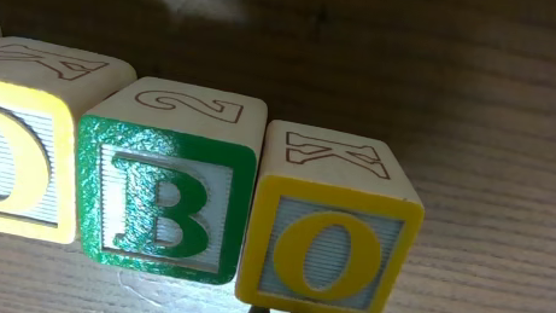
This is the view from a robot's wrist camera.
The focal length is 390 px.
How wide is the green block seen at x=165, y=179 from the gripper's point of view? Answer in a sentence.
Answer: It measures about 3.0 cm.
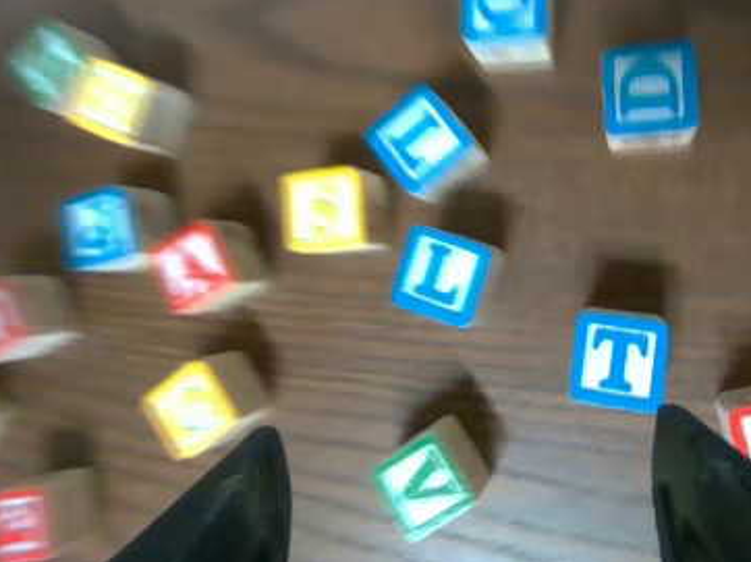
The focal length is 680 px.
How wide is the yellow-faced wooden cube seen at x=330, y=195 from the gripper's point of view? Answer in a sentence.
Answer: It measures about 3.8 cm.
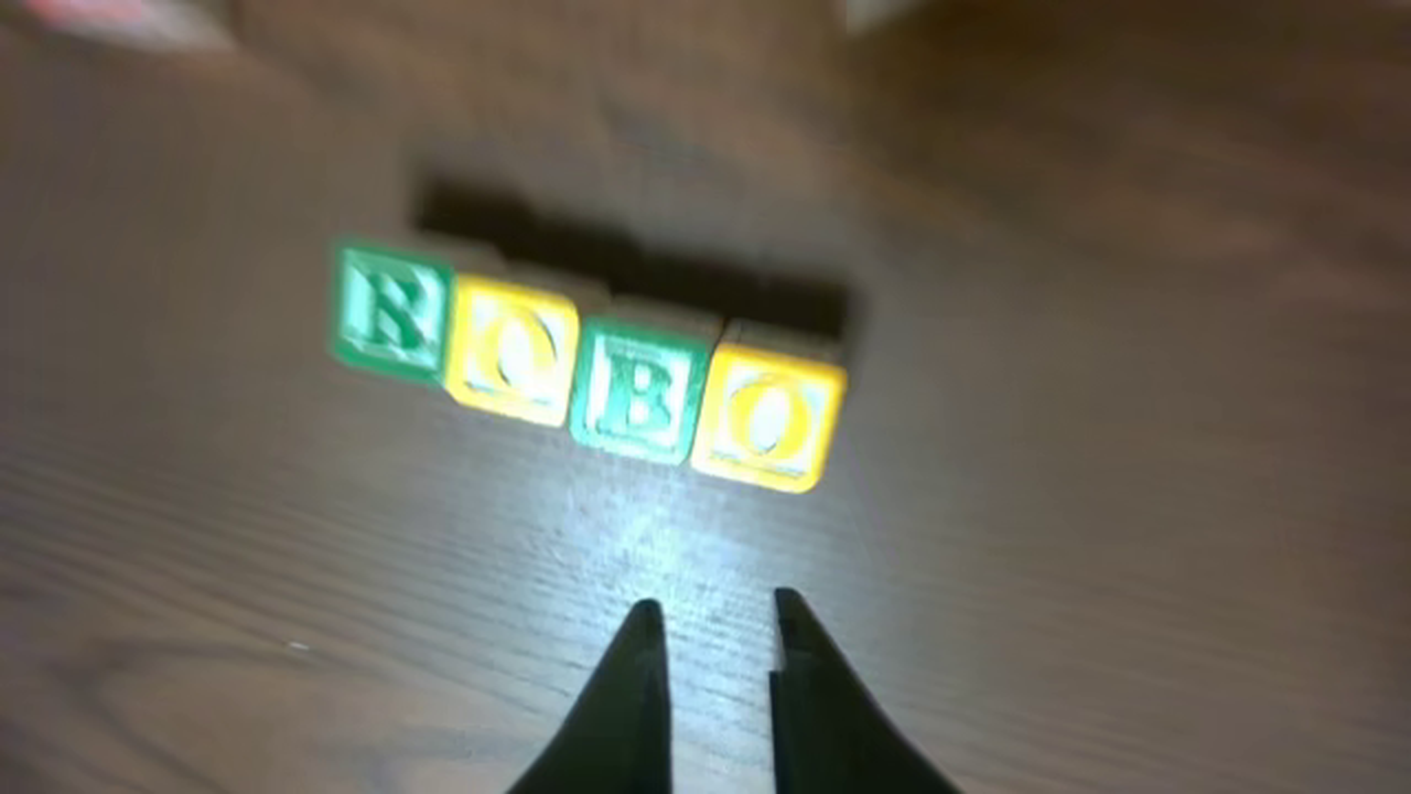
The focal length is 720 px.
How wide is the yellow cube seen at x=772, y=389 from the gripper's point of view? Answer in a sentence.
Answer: It measures about 2.9 cm.
